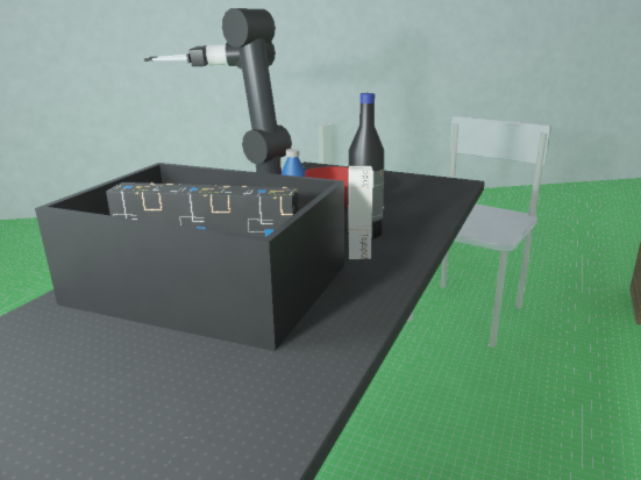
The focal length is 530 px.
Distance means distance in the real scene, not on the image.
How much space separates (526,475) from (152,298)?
50.66 inches

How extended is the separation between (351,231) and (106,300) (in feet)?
1.469

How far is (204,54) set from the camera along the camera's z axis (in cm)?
142.2

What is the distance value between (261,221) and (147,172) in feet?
1.117

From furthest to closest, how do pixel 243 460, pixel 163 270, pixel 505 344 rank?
pixel 505 344
pixel 163 270
pixel 243 460

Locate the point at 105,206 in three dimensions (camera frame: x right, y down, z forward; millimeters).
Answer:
(-380, -60, 948)

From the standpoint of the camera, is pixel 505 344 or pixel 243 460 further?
pixel 505 344

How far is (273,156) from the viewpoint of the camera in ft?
4.171

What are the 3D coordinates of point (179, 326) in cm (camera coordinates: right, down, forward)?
(-21.3, 13.0, 80.7)

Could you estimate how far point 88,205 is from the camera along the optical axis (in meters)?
0.913

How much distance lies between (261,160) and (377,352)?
0.659 meters

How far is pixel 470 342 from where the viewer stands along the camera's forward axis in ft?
7.177

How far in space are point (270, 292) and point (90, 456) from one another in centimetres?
28.0

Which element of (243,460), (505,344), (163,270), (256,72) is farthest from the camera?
(505,344)

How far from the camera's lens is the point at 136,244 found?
2.552 ft

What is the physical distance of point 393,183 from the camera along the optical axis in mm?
1523

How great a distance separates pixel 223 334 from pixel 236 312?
49 millimetres

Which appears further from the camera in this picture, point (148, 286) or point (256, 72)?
point (256, 72)

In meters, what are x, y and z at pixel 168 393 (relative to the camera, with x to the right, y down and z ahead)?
(-0.193, 0.194, 0.676)

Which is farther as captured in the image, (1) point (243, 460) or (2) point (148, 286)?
(2) point (148, 286)

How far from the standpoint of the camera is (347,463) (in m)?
1.606

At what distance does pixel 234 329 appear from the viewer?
76.9 centimetres

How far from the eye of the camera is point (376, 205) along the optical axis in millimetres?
1109
